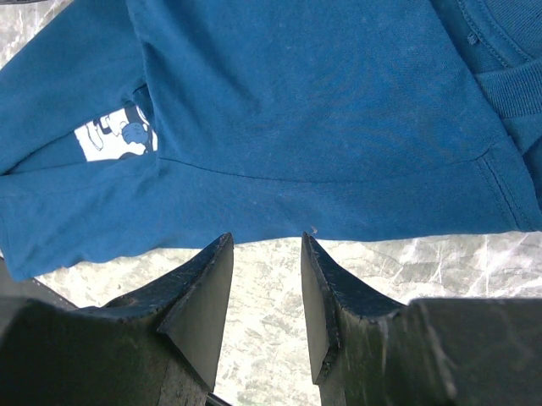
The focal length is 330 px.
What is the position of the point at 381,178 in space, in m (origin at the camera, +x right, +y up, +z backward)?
(0.058, 0.013, -0.187)

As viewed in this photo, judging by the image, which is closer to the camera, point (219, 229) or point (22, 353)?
point (22, 353)

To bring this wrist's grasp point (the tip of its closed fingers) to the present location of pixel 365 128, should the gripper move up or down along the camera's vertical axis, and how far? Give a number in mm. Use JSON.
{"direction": "up", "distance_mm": 59}

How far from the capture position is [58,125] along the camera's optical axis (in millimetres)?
321

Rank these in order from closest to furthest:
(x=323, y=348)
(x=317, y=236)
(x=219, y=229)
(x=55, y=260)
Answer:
(x=323, y=348) → (x=317, y=236) → (x=219, y=229) → (x=55, y=260)

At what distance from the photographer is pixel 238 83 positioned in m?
0.220

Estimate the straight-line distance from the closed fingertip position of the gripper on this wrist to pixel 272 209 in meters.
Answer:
0.076

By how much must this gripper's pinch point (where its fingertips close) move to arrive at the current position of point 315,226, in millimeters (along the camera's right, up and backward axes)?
(30, 2, -68)

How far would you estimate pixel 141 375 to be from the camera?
0.194ft

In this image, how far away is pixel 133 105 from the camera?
0.902 ft

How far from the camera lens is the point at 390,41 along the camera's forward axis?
16.8cm

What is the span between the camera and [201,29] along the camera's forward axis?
219mm

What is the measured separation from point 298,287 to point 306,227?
2.09 inches

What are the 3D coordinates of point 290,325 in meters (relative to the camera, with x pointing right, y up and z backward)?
(0.010, -0.097, -0.261)

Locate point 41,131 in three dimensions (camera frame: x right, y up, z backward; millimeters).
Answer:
(-242, 71, -337)

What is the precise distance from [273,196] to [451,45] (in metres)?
0.128

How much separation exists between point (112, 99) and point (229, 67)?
0.125 m

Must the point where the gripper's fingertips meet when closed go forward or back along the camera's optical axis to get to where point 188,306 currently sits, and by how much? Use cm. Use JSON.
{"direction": "back", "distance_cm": 7.0}

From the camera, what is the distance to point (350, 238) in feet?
0.689

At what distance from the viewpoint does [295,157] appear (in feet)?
0.680

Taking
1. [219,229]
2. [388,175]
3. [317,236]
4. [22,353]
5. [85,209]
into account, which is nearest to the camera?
[22,353]

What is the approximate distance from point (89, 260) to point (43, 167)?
0.372ft

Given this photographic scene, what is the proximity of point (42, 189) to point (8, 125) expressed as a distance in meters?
0.078

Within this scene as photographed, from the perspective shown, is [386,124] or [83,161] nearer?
[386,124]

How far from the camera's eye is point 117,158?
30.4 centimetres

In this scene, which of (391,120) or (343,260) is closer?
(391,120)

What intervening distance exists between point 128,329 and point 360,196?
16.5cm
